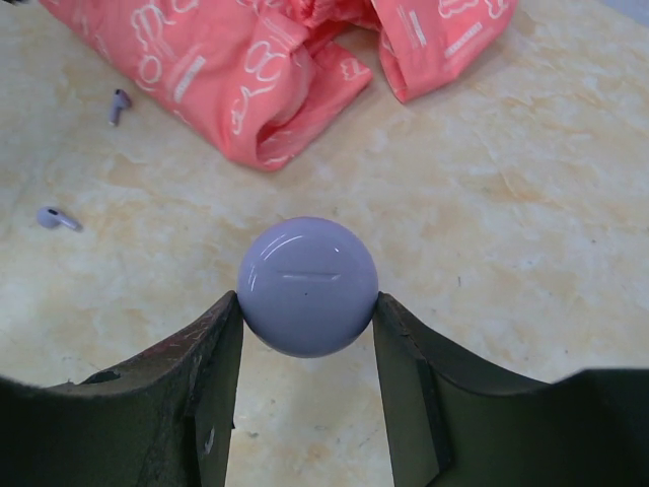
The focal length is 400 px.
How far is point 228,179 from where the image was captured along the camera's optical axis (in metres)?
0.323

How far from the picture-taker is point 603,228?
30.3 centimetres

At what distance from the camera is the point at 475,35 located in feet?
1.098

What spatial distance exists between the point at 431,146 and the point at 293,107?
0.399 ft

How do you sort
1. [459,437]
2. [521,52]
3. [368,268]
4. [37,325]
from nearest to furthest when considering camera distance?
[459,437]
[368,268]
[37,325]
[521,52]

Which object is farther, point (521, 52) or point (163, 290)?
point (521, 52)

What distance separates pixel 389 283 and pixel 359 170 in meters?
0.098

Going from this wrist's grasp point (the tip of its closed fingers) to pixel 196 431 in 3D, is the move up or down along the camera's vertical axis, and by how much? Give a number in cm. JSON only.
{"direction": "down", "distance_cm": 2.1}

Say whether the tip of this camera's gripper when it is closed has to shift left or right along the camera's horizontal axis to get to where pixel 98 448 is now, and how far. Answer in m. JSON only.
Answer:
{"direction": "left", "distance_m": 0.027}

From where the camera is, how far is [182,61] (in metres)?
0.295

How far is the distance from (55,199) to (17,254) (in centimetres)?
5.0

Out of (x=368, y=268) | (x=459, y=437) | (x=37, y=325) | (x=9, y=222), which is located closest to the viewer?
(x=459, y=437)

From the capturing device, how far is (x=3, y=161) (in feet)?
1.088

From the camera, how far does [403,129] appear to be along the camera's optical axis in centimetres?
34.1

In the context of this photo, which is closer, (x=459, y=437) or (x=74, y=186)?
(x=459, y=437)

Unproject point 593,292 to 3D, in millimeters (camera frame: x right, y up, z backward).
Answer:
(194, -33, -284)

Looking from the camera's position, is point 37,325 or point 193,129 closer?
point 37,325

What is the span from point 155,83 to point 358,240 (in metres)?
0.257

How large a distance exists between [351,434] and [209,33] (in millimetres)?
298

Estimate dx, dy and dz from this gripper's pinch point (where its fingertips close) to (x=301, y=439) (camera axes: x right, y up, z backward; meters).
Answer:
(-0.011, -0.101, -0.099)

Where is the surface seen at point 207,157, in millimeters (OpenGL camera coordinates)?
(-98, 74, -331)

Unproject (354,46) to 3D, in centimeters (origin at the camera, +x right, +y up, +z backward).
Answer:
(2.8, 19.0, -37.5)

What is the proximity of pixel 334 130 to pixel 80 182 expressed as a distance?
0.214 metres

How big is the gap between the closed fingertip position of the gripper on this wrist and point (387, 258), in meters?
0.155

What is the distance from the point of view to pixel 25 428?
0.139 feet

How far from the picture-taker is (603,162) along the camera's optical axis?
1.071 ft

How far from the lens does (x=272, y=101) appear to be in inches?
10.85
